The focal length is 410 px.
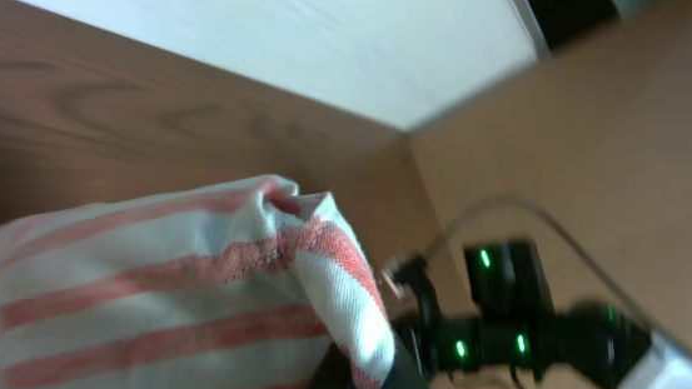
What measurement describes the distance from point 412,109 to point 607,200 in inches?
18.16

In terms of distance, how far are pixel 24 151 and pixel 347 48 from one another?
447 mm

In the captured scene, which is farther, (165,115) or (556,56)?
(556,56)

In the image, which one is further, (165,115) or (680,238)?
(680,238)

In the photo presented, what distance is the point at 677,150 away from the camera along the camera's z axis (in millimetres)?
748

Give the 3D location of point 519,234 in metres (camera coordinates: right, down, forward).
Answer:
(0.390, 0.090, 0.895)

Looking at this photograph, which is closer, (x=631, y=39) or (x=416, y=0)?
(x=416, y=0)

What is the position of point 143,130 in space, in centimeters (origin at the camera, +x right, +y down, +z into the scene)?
(-21.6, -6.8, 44.0)

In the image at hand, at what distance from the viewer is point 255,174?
554 millimetres

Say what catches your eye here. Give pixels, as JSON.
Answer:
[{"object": "shirt", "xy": [169, 318]}]

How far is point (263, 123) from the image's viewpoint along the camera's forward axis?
61.2 cm

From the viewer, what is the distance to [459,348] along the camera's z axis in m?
0.392

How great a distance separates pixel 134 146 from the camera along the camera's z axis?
42.4cm

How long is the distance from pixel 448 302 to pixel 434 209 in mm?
239

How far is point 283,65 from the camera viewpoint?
0.629 m

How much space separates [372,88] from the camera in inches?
31.34

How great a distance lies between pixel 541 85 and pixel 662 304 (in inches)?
19.97

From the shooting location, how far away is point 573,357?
331mm
